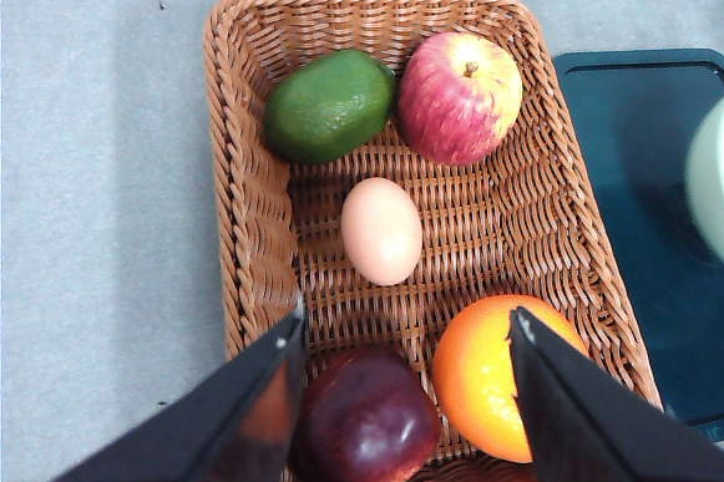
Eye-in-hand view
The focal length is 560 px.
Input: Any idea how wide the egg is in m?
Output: 0.044 m.
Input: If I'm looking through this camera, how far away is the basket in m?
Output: 0.280 m.
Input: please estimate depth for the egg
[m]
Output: 0.296 m.
